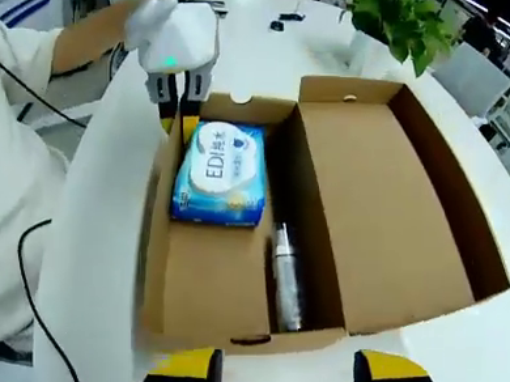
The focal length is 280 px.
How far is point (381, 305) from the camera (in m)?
0.211
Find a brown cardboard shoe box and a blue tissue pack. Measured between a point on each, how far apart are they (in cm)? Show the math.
Brown cardboard shoe box: at (377, 200), depth ~ 26.3 cm
Blue tissue pack: at (220, 183), depth ~ 28.1 cm
Difference in the image plane ~ 16.1 cm
Depth difference = 28.1 - 26.3 = 1.8 cm
Straight-line distance = sqrt(difference in the image plane**2 + depth difference**2) = sqrt(16.1**2 + 1.8**2) = 16.2 cm
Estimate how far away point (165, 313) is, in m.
0.251
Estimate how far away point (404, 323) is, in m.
0.202
